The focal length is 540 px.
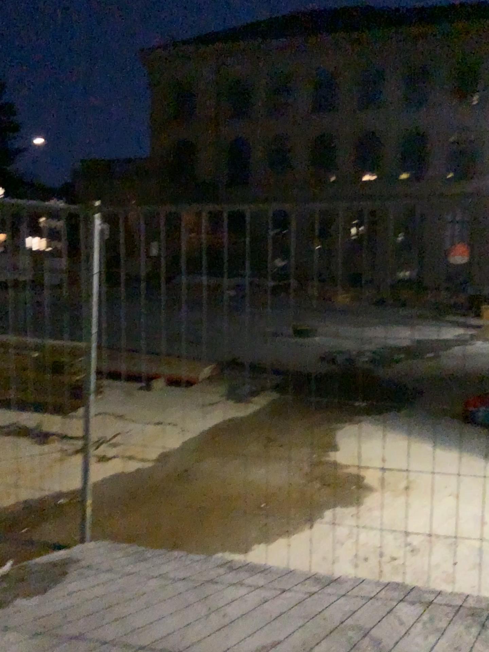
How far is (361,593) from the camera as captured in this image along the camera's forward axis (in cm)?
229

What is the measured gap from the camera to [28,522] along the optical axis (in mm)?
3326

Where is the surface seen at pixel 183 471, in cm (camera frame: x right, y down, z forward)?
(-49, 124, 440)

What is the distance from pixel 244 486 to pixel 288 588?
176 centimetres

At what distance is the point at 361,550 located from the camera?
3.16 metres

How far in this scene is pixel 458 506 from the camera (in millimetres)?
3777

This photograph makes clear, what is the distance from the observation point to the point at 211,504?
3.78 m

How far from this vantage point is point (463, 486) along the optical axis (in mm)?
4098

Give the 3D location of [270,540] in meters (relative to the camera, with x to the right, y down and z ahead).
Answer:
(0.16, 1.34, 3.30)

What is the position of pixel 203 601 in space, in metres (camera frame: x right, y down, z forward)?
(-0.16, 1.16, 2.22)

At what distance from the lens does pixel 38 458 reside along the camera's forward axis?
440cm

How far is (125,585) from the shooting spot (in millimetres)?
2365

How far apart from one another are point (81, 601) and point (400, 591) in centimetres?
134

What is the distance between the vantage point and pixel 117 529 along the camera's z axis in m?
3.41
